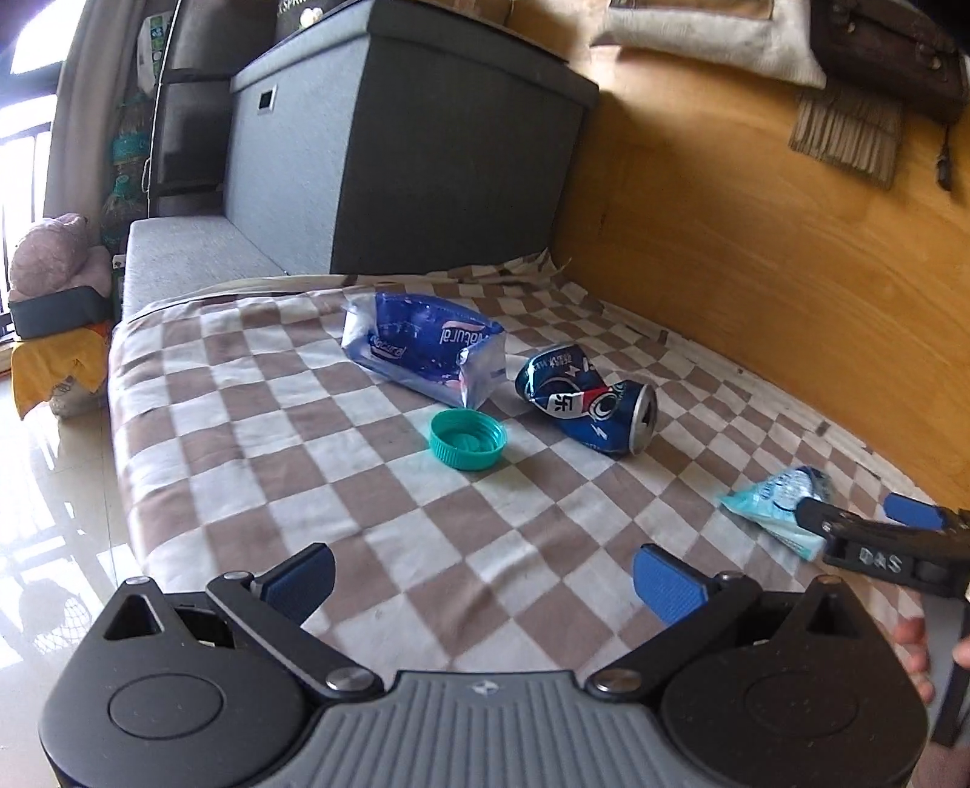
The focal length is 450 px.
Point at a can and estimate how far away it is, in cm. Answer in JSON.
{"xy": [614, 419], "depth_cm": 30.2}
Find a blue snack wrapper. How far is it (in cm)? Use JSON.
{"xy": [432, 346], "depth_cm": 34.7}
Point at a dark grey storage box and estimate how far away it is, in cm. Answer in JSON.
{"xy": [402, 135], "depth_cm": 39.5}
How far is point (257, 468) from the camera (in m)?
0.232
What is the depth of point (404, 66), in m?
0.340
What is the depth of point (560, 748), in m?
0.046
